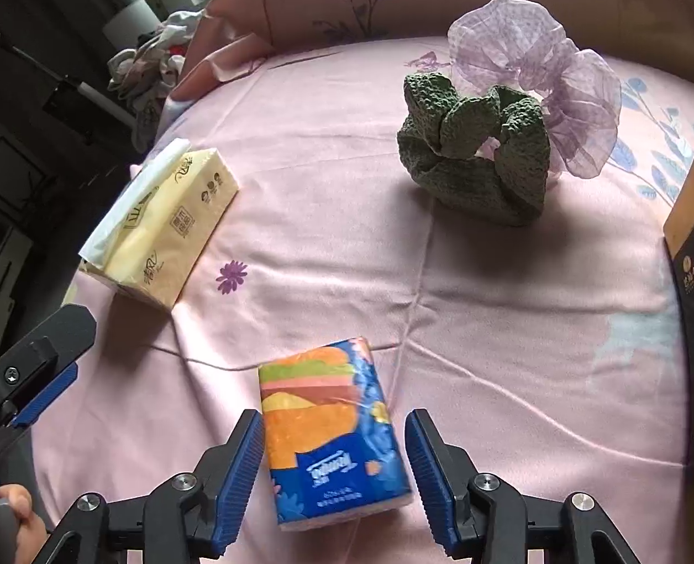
The offset in depth of the spot at (99, 196) relative to the spot at (321, 127) is 114.8 cm.
Between the spot at (520, 155) and the spot at (125, 327), the object deeper in the scene is the spot at (125, 327).
A straight line from the spot at (456, 148) to the spot at (395, 253) would be 6.9 cm long.
From the look of it, the spot at (89, 126) is 87.0 cm from the camera.
The camera is separated from the spot at (395, 253) by 19.2 cm.
From the viewpoint of this photo, the spot at (456, 148) is 16.5 cm away.
As the crow flies, the spot at (125, 327) to the spot at (99, 196) is 172.5 cm.
